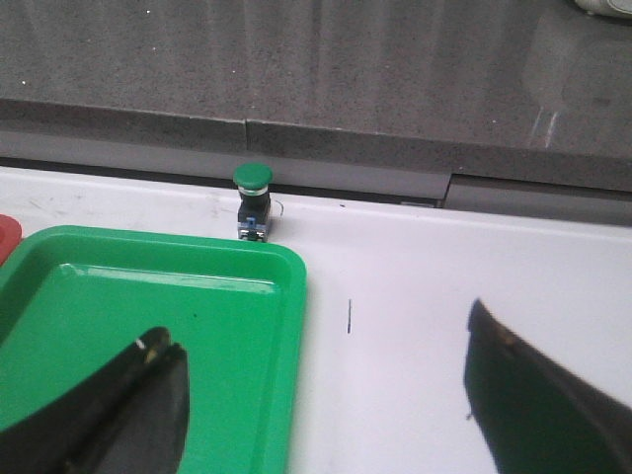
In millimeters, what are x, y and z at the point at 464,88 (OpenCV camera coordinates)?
(182, -164, 585)

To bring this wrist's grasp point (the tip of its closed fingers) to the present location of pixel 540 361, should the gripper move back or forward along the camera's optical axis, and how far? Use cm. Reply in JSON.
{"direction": "back", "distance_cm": 2.6}

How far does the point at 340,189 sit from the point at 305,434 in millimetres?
289

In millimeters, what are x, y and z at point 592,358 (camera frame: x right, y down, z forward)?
(239, 114, 421)

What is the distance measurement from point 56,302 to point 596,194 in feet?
1.819

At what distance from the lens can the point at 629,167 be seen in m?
0.491

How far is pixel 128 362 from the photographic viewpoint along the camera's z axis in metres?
0.094

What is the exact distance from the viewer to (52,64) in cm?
57.0

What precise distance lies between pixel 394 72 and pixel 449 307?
1.018 feet

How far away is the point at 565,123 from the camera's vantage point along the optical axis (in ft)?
1.750

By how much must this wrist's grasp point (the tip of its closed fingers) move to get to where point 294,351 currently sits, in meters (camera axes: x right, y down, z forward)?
(-0.017, 0.066, 0.263)

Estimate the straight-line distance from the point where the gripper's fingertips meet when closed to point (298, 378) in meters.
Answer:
0.289

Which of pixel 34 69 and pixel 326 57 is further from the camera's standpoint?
pixel 326 57

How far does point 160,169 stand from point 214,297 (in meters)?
0.202

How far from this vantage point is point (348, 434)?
360 millimetres

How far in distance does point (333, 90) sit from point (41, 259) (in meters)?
0.349

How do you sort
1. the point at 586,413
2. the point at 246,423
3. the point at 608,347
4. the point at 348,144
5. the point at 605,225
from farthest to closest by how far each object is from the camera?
1. the point at 605,225
2. the point at 348,144
3. the point at 608,347
4. the point at 246,423
5. the point at 586,413

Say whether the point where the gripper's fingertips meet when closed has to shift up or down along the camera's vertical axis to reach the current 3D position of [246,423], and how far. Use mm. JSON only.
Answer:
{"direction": "down", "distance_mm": 114}

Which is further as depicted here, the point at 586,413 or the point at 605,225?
the point at 605,225

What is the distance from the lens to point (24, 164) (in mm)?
584

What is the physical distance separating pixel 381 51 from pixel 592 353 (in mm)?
439

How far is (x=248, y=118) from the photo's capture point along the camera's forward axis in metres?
0.508

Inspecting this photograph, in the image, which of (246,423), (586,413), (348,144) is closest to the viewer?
(586,413)

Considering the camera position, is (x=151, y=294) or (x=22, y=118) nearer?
(x=151, y=294)

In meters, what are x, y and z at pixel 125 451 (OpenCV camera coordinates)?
(-0.033, 0.040, 0.086)

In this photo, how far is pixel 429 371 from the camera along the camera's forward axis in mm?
403

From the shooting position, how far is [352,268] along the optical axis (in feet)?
1.594
